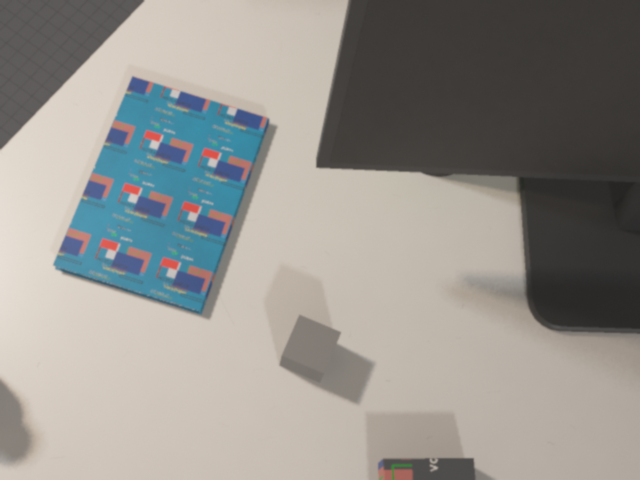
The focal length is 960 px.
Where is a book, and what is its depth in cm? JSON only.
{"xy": [163, 195], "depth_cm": 80.6}
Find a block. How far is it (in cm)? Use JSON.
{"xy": [309, 348], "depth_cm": 74.6}
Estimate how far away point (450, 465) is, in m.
0.733
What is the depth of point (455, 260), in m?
0.821
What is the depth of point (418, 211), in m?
0.834
